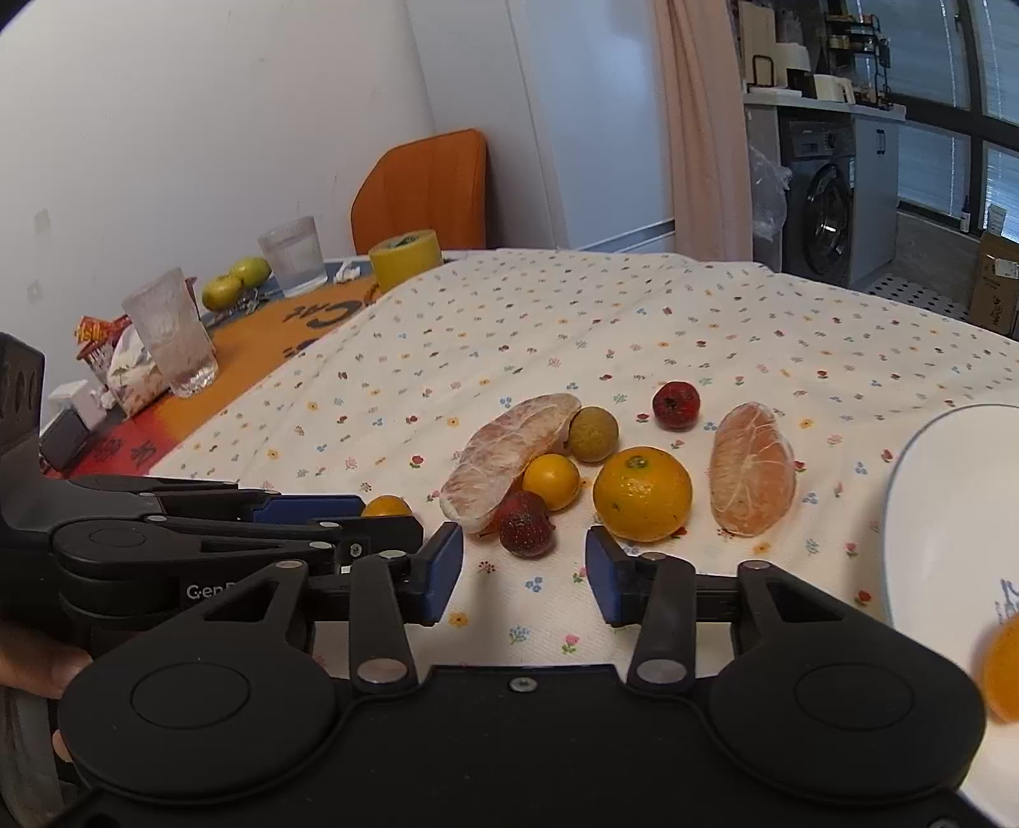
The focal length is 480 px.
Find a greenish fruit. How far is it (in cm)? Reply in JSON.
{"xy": [593, 434], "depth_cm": 22.0}
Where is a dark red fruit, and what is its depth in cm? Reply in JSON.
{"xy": [524, 523], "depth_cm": 18.3}
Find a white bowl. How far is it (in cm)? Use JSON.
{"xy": [924, 510], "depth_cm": 13.5}
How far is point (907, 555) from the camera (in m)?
0.12
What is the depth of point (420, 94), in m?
1.07
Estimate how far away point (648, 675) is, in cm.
5.6
